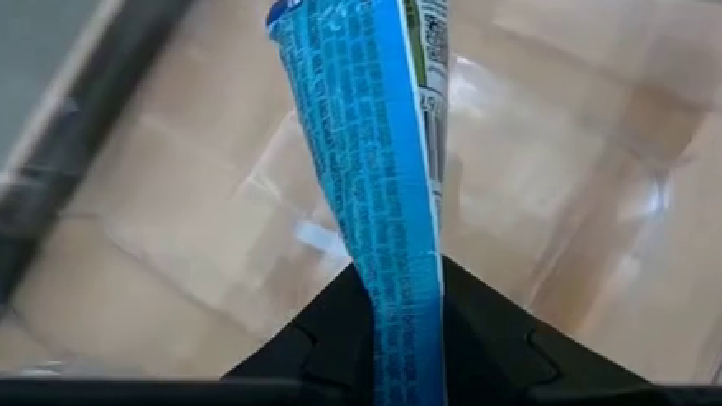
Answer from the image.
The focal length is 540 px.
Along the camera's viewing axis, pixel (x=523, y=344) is 69 millimeters out.
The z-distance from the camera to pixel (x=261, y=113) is 245 millimeters.
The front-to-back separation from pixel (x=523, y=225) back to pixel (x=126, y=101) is 43 millimeters.
